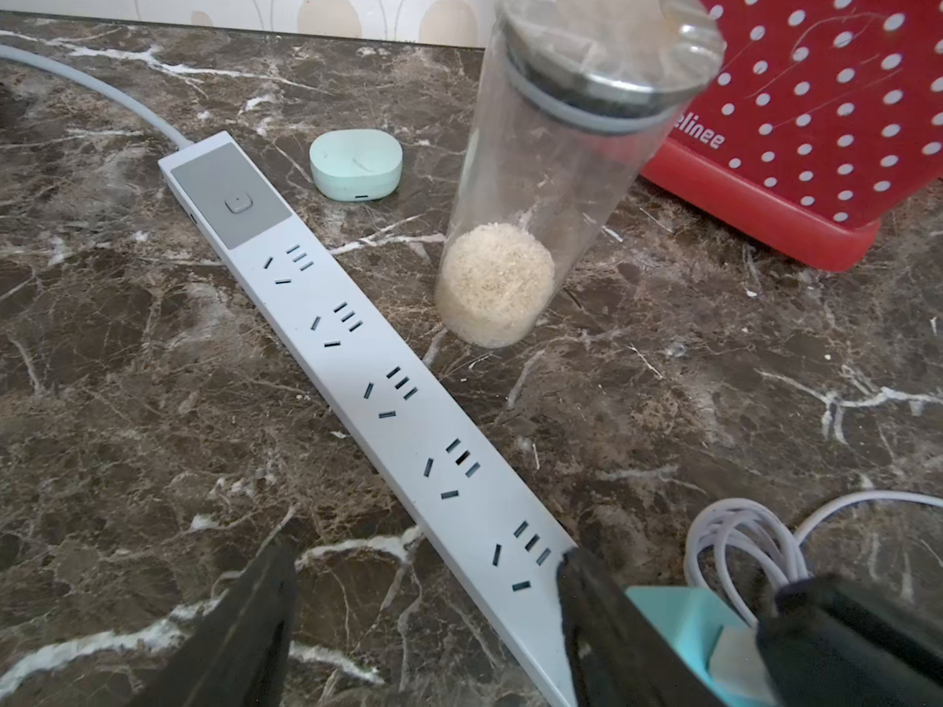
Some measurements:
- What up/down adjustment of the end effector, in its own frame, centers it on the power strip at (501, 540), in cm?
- 6.1 cm down.
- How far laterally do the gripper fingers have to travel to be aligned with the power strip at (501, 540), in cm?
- 3.2 cm to the right.
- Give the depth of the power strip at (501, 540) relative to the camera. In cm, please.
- ~17.2 cm.
